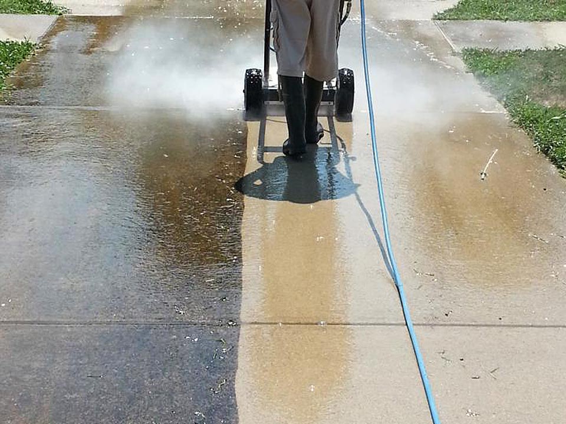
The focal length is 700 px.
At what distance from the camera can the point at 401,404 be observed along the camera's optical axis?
272 cm

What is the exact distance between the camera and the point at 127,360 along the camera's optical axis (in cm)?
290

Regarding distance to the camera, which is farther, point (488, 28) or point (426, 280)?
point (488, 28)

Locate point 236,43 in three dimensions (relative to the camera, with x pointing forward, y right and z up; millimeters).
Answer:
(6949, -461, 1678)

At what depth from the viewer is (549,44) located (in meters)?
7.07

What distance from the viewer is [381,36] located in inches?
289

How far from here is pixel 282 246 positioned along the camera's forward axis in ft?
12.2

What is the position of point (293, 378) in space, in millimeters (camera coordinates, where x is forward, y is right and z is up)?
(2828, 42, -678)

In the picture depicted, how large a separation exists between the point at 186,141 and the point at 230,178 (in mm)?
646

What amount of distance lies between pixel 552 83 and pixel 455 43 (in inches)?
58.1

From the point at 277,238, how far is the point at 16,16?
529cm

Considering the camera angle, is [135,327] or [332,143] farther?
[332,143]

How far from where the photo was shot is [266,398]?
2734mm

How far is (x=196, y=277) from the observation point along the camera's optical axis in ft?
11.3

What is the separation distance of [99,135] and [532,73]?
12.4 ft

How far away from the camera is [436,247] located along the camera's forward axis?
12.2ft

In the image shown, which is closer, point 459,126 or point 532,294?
point 532,294

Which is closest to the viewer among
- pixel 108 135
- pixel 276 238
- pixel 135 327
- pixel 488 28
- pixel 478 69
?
pixel 135 327

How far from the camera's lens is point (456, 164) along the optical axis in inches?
182

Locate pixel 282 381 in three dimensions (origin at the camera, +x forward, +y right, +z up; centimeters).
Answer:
(282, 0, -69)

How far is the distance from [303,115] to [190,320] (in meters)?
1.87

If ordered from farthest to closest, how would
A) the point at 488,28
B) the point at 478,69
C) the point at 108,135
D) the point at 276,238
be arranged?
the point at 488,28 → the point at 478,69 → the point at 108,135 → the point at 276,238

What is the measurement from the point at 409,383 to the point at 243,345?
0.72 metres
